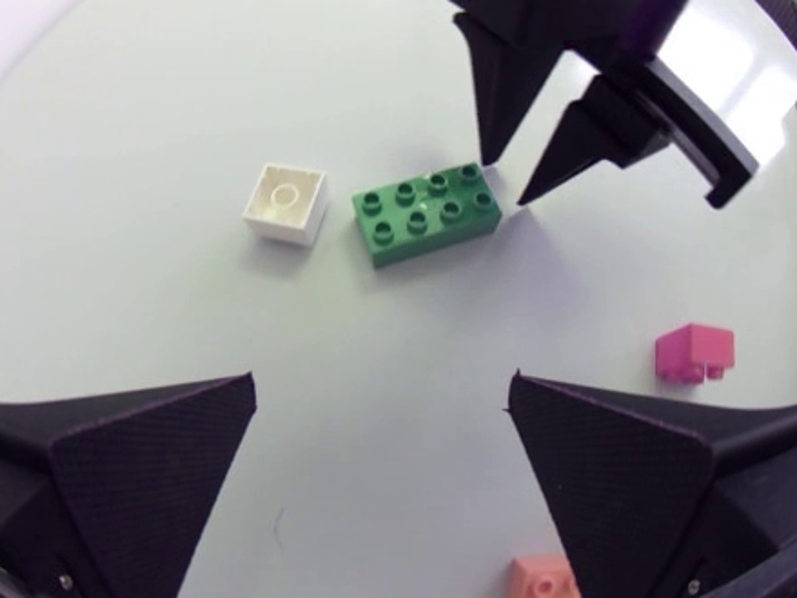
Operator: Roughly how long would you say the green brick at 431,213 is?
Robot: 6.2 cm
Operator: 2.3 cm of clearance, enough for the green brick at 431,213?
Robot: no
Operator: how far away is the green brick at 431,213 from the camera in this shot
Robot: 18.2 cm
